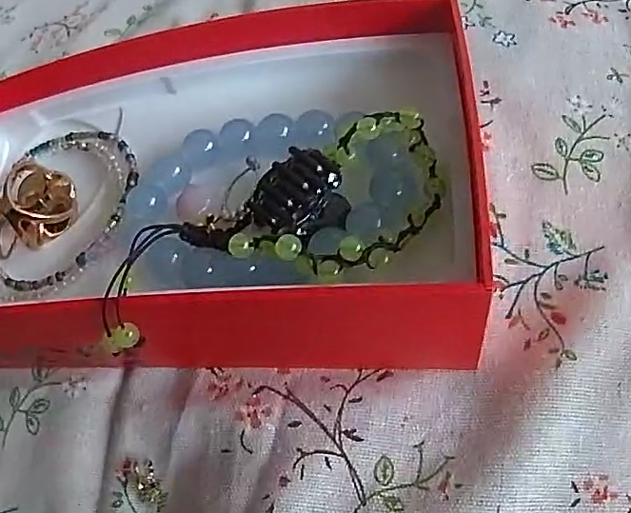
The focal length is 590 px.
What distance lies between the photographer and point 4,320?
14.4 centimetres

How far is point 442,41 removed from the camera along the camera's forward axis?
6.33 inches

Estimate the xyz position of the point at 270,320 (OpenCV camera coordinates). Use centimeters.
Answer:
(-1.0, 1.5, 13.5)

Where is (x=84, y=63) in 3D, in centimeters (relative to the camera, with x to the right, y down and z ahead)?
(-7.5, -6.9, 18.2)

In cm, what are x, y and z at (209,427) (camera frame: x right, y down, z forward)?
(-3.2, 5.1, 16.8)

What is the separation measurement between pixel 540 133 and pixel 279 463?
0.144 metres

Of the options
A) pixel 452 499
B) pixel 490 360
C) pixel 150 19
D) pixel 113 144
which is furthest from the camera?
pixel 150 19

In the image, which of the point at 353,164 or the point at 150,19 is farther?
the point at 150,19

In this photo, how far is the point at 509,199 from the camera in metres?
0.187

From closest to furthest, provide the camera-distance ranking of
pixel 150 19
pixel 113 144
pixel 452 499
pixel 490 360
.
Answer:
pixel 452 499, pixel 490 360, pixel 113 144, pixel 150 19

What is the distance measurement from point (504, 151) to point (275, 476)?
0.132m

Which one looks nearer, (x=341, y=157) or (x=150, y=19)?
(x=341, y=157)

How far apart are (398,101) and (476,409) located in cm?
8.8

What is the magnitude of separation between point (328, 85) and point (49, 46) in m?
0.202

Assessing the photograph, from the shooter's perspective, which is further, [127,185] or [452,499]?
[127,185]

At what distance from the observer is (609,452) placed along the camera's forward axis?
142 millimetres

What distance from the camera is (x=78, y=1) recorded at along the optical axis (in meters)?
0.322

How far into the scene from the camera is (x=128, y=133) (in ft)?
0.609

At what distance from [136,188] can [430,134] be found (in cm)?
8.3

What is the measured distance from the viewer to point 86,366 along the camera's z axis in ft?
0.623

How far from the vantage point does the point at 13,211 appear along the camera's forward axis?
0.171 m

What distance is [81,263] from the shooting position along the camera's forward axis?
0.161 m

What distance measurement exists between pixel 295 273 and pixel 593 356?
0.089 meters
